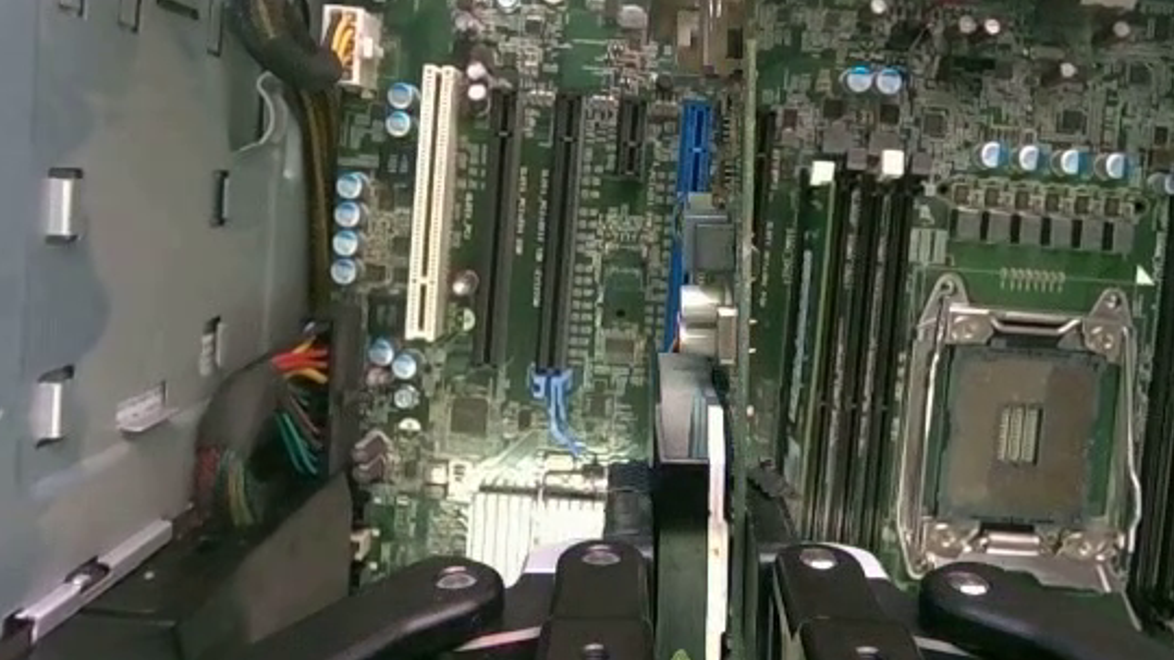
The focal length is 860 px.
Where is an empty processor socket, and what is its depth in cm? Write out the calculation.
Pixel: (1026, 430)
Opposite edges: (900, 423), (1128, 438)
Size in pixels = √((1128 - 900)² + (438 - 423)²) = 228 px
Actual size ≈ 7.8 cm
Depth = focal length · actual size / size in pixels = 860 · 7.8 / 228 = 29.4 cm
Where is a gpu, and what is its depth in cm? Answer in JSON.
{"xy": [691, 552], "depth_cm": 13.0}
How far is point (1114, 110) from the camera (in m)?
0.282
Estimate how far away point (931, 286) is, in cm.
28.3
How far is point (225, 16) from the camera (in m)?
0.214
